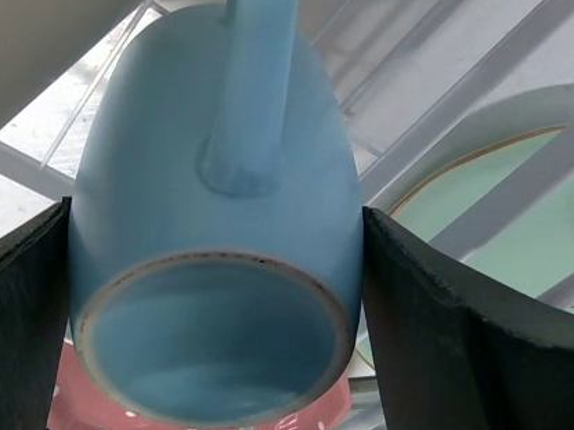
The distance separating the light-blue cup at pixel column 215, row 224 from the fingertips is 2 inches.
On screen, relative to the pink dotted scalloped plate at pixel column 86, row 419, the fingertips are higher.
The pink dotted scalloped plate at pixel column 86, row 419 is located 11 inches from the end effector's fingertips.
